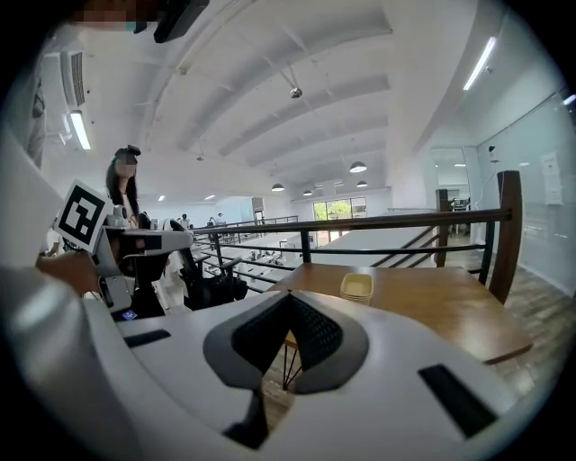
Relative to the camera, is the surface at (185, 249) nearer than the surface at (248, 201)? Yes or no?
yes

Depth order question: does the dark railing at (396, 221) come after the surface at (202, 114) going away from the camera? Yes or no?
no

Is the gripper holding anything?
No, it's empty.

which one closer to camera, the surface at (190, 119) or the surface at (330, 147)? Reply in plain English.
Going with the surface at (190, 119).

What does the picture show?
A wide-angle gripper camera view of a wooden table with a yellow container next to a railing in a large white room, with a person on the left.

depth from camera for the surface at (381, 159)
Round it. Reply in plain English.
That's 15ft.

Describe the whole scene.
The view is from an upper level of a bright, white-walled indoor space, with a wooden table holding a yellow container beside a dark railing. On the left, a person with long dark hair stands near equipment with a black-and-white square marker. Ceiling lights hang in the background, and a glass wall is on the right.

